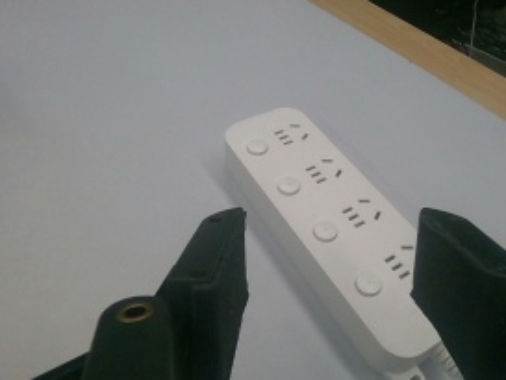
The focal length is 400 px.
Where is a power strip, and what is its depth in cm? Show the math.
Location: (343, 232)
Edge pixels: (305, 274), (392, 208)
Apparent size = √((392 - 305)² + (274 - 208)²) = 109 px
Real size ≈ 7.0 cm
Distance from the camera = focal length · real size / apparent size = 400 · 7.0 / 109 = 25.7 cm
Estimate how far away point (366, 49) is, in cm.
43.0
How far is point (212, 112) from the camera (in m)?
0.353
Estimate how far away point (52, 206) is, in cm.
28.1
